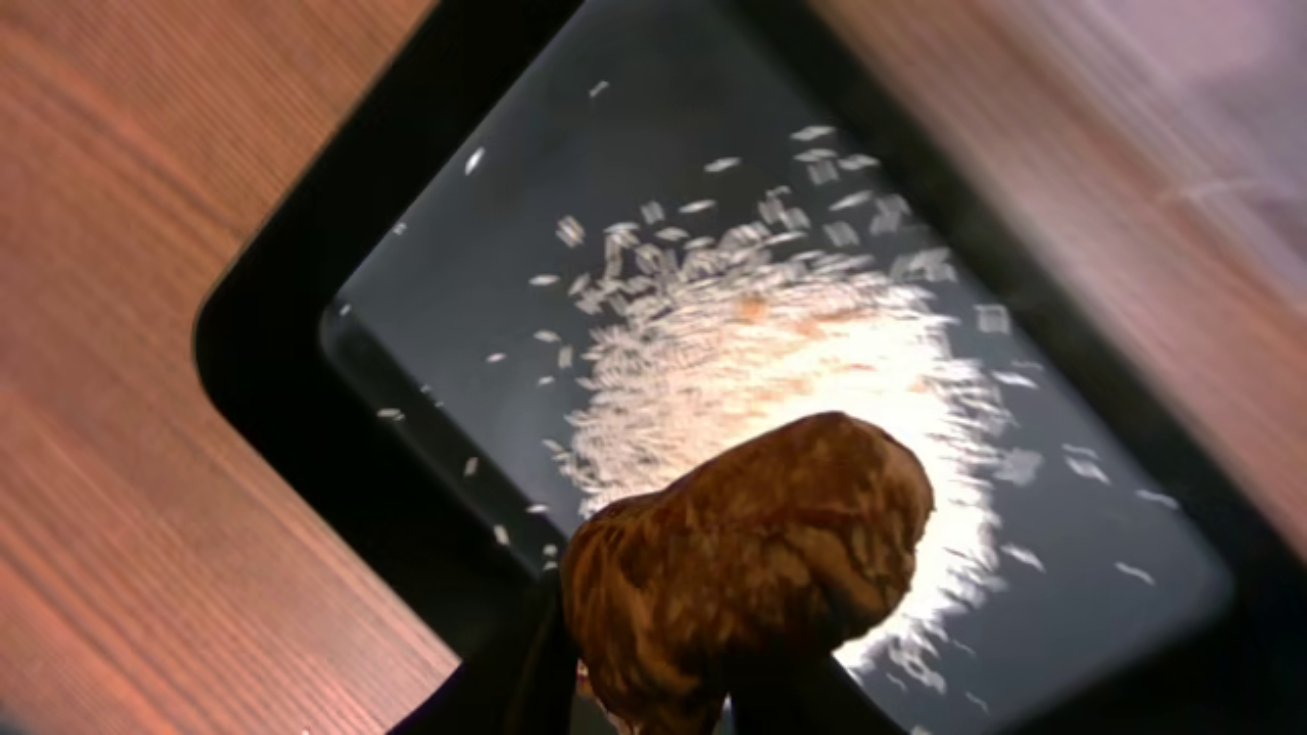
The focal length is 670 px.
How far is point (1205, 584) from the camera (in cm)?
18.8
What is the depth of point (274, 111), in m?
0.21
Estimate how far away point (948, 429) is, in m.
0.19
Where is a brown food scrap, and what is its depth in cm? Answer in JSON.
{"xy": [738, 568], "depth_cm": 7.1}
